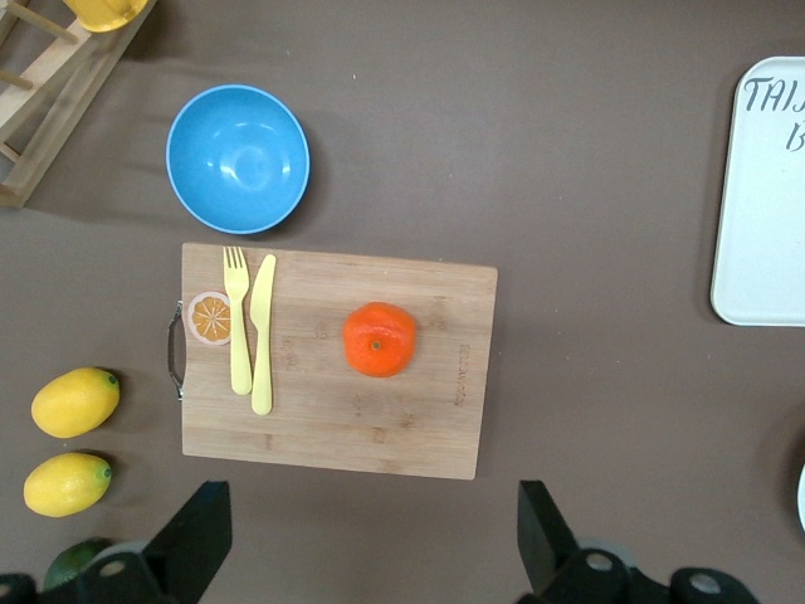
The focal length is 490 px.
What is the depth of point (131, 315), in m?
0.525
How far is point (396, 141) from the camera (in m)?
0.493
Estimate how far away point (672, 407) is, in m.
0.530
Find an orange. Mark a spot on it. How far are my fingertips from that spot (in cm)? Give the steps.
Where the fingertips would meet: at (375, 491), depth ~ 16.4 cm
Orange: at (379, 332), depth ~ 45.5 cm
Forward = object depth - fingertip depth = 45.5 - 16.4 = 29.1 cm
Right of the fingertips ~ -1.5 cm
Down from the fingertips ~ -3.9 cm
Distance = sqrt(forward**2 + right**2 + down**2) = sqrt(29.1**2 + (-1.5)**2 + (-3.9)**2) = 29.4 cm
